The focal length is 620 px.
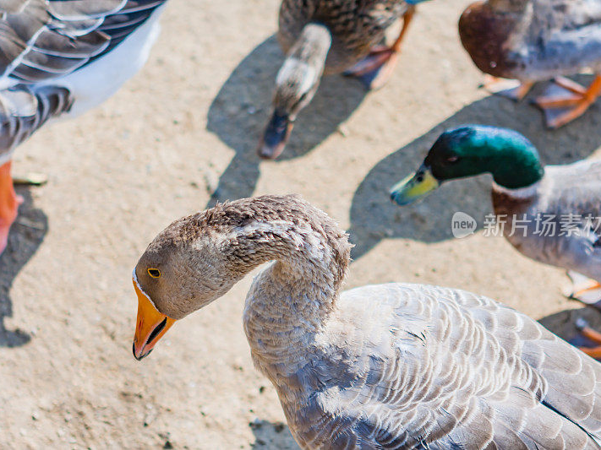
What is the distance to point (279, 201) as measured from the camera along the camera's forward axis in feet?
8.48

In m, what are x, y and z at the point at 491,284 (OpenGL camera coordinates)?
(1.31, -0.41, -4.27)

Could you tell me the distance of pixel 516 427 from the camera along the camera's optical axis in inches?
102

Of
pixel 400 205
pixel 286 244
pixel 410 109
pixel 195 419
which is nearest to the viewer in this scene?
pixel 286 244

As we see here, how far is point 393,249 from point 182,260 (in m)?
2.16

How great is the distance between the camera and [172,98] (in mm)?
5009

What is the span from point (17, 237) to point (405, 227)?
266 cm

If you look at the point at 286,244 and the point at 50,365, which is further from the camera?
the point at 50,365

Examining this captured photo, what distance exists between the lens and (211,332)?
3.88 m

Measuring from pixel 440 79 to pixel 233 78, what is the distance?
175 centimetres

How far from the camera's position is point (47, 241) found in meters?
4.18

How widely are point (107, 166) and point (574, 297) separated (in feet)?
11.2

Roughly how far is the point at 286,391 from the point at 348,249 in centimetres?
76

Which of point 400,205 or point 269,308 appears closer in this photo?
point 269,308

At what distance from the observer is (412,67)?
17.6 feet

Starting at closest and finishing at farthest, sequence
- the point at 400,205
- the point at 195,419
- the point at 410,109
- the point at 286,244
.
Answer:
the point at 286,244 → the point at 195,419 → the point at 400,205 → the point at 410,109

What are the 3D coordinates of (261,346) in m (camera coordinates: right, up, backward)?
(-0.18, -0.57, -2.92)

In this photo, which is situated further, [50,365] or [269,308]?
[50,365]

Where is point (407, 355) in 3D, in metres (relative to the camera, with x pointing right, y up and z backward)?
(0.47, -0.58, -2.76)

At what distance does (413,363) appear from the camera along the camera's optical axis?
8.96 ft

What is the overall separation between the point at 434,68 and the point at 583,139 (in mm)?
1352

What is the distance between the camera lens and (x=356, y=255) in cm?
433

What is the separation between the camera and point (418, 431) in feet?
8.53
